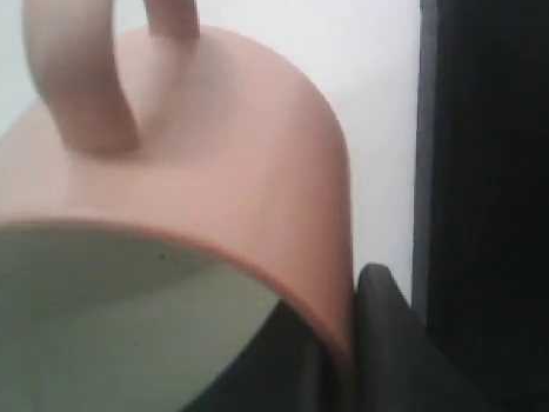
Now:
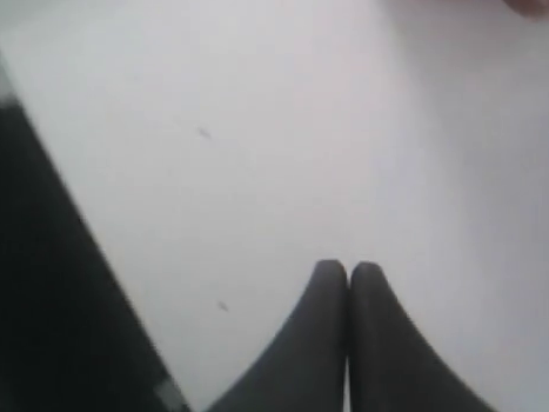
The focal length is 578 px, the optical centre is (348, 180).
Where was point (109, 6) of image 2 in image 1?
out of view
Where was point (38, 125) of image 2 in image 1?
out of view
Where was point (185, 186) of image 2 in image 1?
out of view
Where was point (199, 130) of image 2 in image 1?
out of view
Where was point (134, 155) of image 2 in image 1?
out of view
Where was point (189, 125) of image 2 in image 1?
out of view
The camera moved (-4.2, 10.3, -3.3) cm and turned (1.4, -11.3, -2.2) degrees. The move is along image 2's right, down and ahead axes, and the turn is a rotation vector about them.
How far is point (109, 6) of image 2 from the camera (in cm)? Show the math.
Same point in image 1: out of view, so can't triangulate
Depth by eye ≈ 31.4 cm
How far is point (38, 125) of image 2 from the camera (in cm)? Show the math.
Same point in image 1: out of view, so can't triangulate
Depth by eye ≈ 31.5 cm
